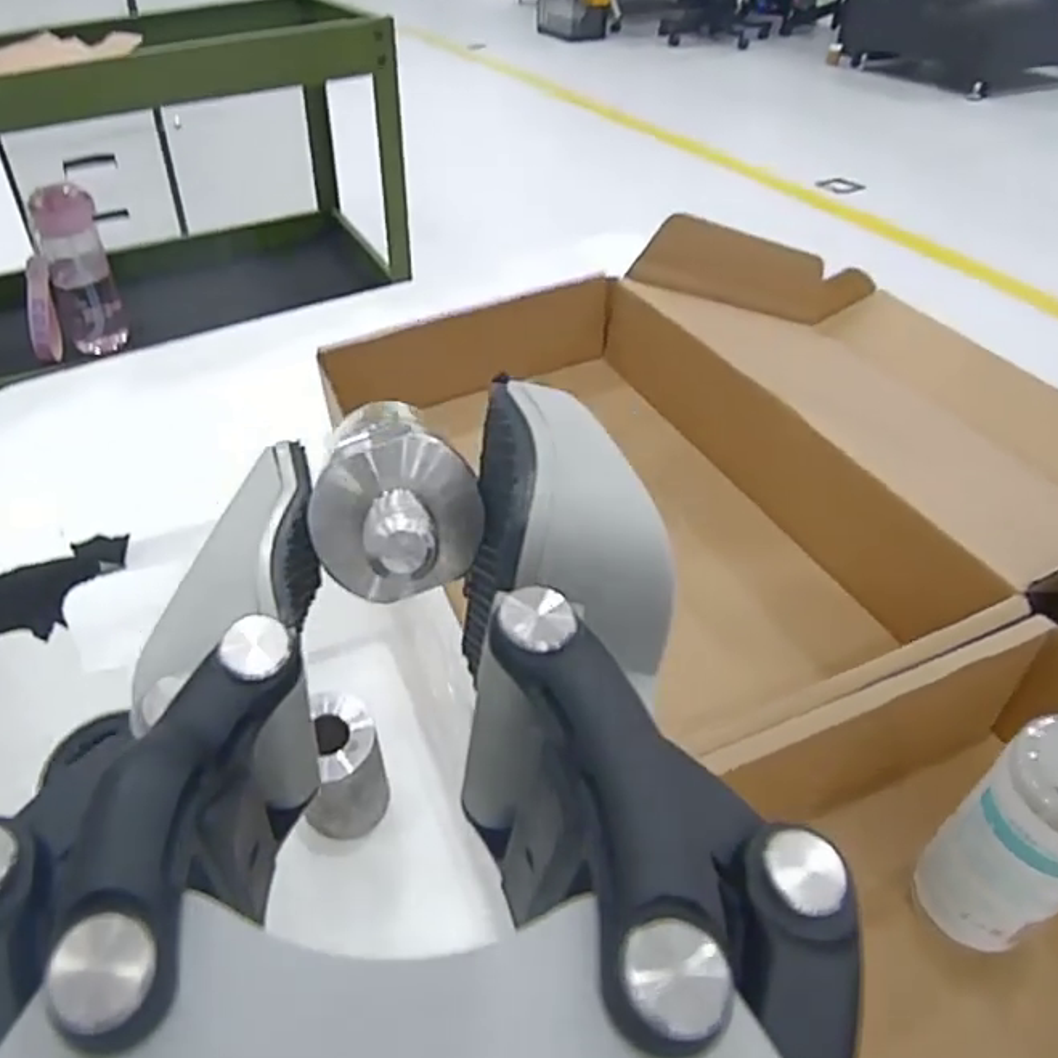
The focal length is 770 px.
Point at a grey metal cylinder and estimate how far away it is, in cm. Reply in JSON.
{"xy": [354, 798], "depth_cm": 30.0}
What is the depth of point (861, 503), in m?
0.358
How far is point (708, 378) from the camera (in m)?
0.451
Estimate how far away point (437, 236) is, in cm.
221.8
